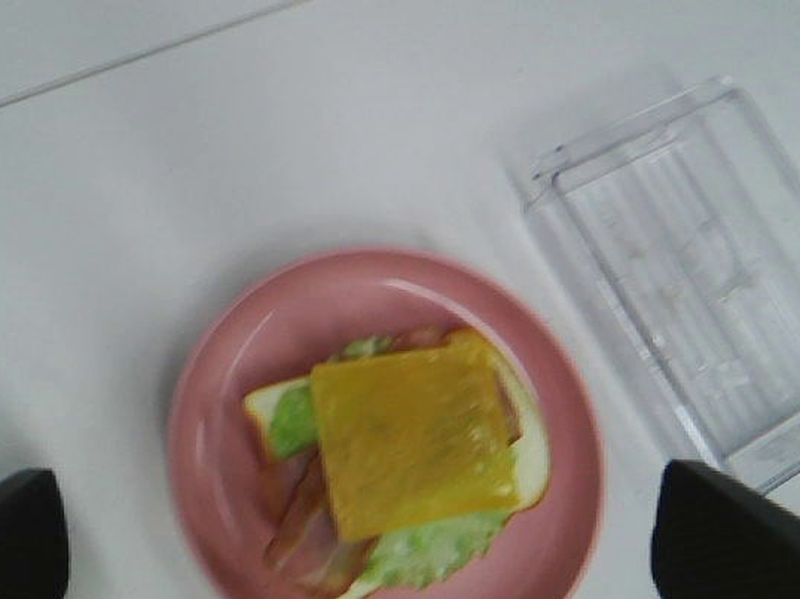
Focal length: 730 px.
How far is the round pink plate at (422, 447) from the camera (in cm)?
34.8
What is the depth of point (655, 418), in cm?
40.4
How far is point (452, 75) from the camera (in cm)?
42.1
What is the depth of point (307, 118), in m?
0.398
